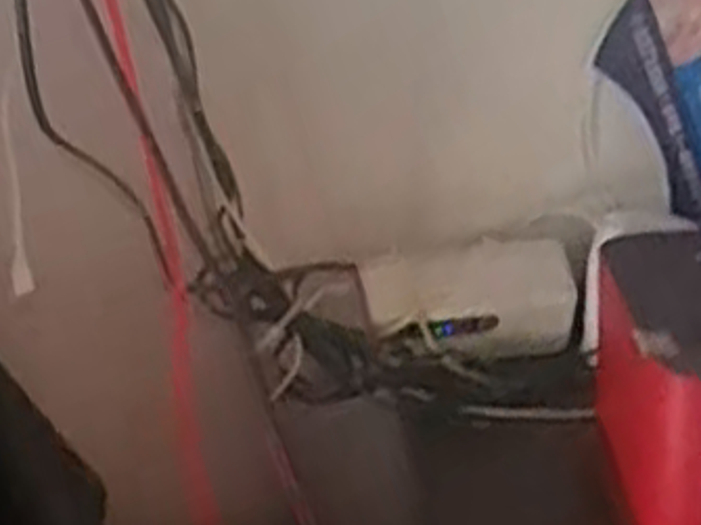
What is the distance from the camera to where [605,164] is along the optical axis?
82.3 cm

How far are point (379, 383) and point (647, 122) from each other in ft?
0.723

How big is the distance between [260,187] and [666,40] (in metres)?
0.255

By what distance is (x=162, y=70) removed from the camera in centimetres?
74.3

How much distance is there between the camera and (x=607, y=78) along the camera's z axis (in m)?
0.795

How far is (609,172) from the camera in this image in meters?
0.826

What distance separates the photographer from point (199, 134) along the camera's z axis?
2.504ft

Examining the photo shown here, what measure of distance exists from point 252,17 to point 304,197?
0.117 m

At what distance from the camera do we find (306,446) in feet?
2.633

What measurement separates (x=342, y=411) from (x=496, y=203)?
151 mm

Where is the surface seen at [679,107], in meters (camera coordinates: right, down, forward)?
(0.193, -0.091, 0.816)

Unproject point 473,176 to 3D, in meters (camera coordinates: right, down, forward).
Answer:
(0.073, -0.051, 0.815)

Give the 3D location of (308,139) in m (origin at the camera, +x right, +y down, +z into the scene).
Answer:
(-0.027, -0.078, 0.866)

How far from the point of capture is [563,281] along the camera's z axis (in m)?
0.792

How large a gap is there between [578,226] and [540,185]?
41mm

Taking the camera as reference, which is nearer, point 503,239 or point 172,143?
point 172,143

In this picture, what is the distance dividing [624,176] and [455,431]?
187mm

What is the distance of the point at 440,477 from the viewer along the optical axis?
77.4 centimetres

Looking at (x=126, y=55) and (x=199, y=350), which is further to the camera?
(x=199, y=350)

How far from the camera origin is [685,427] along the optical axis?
1.976 feet
